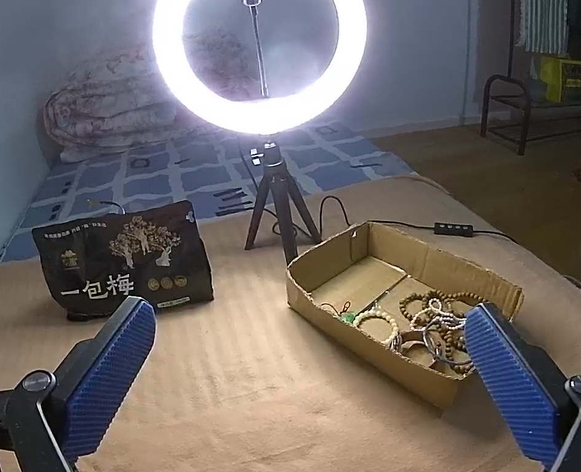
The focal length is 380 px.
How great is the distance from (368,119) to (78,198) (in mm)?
1529

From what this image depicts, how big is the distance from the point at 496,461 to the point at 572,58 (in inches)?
95.66

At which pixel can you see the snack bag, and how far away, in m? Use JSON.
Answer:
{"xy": [125, 266], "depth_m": 0.471}

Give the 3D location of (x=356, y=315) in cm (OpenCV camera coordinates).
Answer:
(8.1, 10.1, 46.3)

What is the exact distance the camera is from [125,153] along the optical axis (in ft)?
3.60

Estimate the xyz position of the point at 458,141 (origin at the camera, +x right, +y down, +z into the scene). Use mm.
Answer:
(928, -508, 1894)

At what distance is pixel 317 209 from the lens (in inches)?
28.21

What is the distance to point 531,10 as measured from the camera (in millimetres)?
1409

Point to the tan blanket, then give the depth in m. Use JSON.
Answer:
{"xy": [244, 410], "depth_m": 0.366}

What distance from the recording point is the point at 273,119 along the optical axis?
1.509 feet

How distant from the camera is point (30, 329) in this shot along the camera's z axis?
45.6cm

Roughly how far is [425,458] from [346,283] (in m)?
0.27

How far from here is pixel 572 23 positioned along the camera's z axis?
1.50 metres

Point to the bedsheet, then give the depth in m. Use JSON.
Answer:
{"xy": [183, 171], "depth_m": 0.943}

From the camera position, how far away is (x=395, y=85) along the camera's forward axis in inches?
73.43

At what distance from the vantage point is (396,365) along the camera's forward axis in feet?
1.17

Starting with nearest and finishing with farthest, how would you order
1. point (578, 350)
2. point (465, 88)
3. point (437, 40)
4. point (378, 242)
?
point (578, 350) < point (378, 242) < point (437, 40) < point (465, 88)

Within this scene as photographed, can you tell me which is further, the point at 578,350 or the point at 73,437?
the point at 578,350

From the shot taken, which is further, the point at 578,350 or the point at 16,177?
the point at 16,177

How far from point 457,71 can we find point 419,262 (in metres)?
1.92
